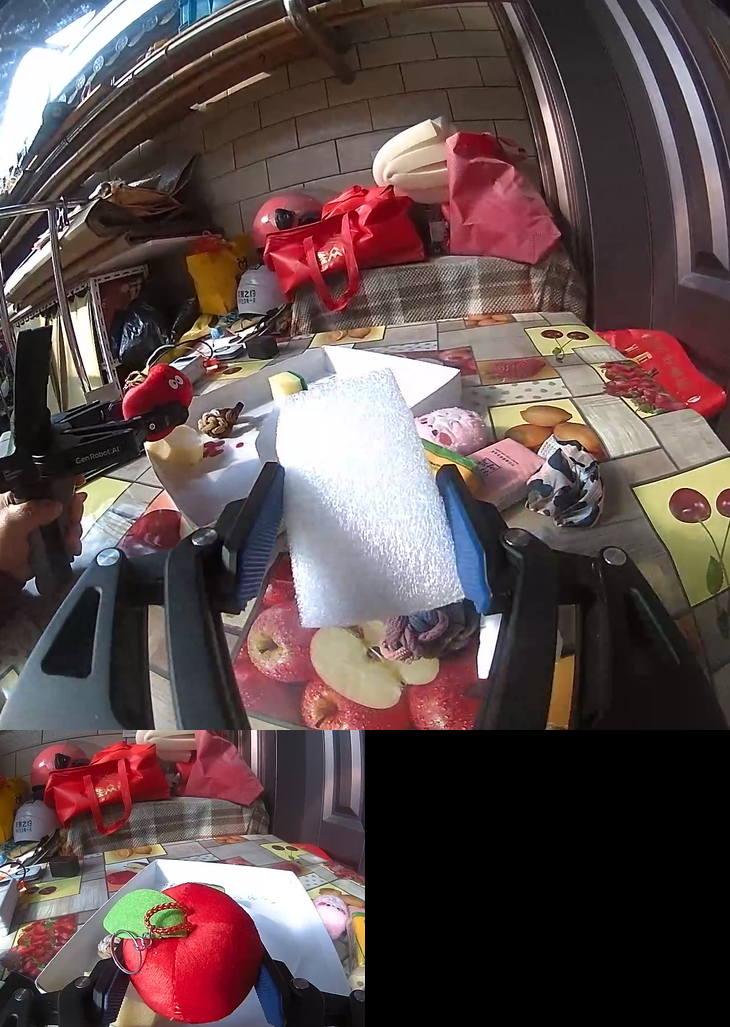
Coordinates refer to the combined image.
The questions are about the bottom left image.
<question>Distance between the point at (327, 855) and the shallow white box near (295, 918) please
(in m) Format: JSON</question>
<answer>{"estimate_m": 0.686}</answer>
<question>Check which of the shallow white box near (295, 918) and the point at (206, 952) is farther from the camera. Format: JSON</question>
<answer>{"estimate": "shallow white box near (295, 918)"}</answer>
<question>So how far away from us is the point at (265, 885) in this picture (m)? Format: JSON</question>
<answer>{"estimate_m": 0.354}</answer>
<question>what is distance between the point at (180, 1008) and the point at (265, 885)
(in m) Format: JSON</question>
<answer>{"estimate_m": 0.314}</answer>
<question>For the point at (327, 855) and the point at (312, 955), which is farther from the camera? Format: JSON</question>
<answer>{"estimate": "point at (327, 855)"}</answer>
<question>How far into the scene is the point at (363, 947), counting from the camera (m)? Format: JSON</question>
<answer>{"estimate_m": 0.170}</answer>
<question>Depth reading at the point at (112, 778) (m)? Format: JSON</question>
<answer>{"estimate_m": 0.618}</answer>
